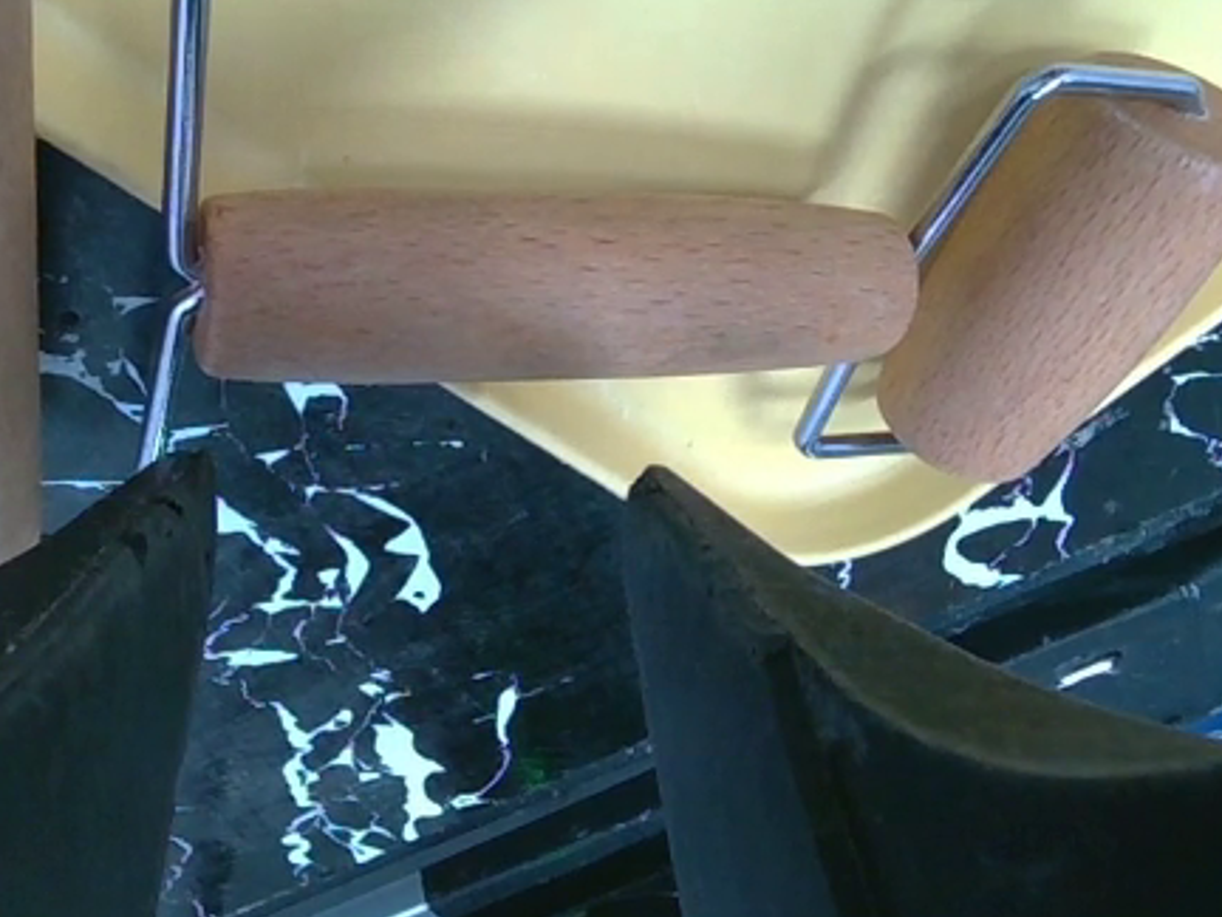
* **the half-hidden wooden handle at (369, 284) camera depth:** 13.6 cm.
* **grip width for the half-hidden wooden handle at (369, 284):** 2.2 cm.
